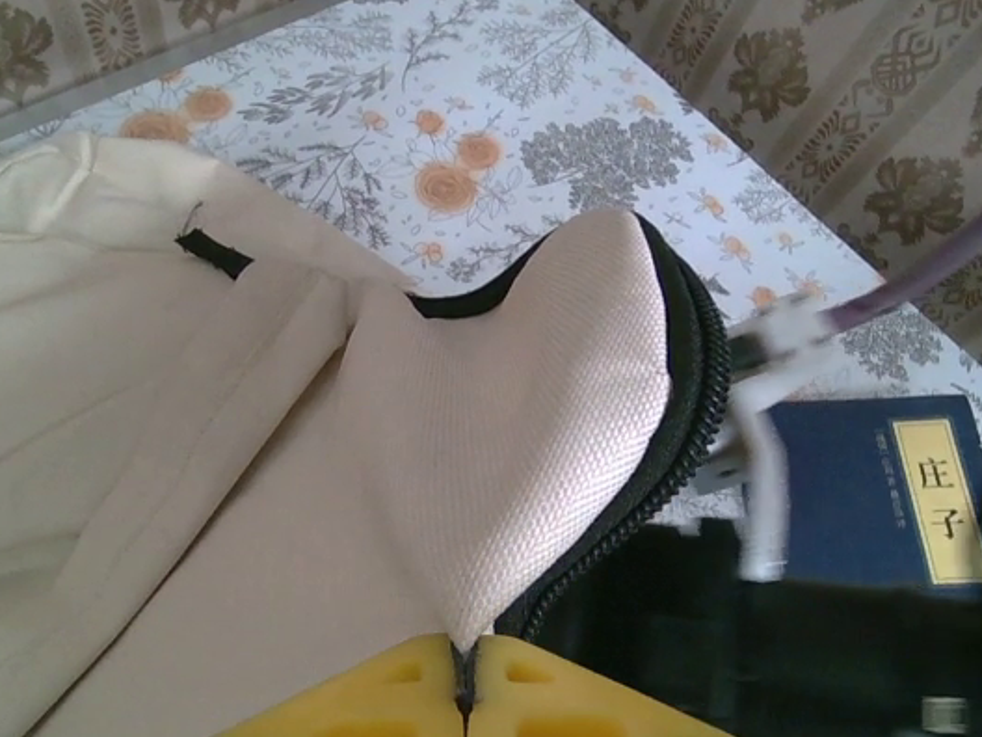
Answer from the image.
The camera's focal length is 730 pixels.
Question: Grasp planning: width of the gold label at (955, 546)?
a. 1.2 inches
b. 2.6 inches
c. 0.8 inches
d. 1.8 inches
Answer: a

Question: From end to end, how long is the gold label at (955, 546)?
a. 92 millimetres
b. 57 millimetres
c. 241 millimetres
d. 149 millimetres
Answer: a

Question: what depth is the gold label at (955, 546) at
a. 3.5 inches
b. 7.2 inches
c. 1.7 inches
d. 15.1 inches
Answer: d

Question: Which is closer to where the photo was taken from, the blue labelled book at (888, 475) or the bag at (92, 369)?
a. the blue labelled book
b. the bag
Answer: b

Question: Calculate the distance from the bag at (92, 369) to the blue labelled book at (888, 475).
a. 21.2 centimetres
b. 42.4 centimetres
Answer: b

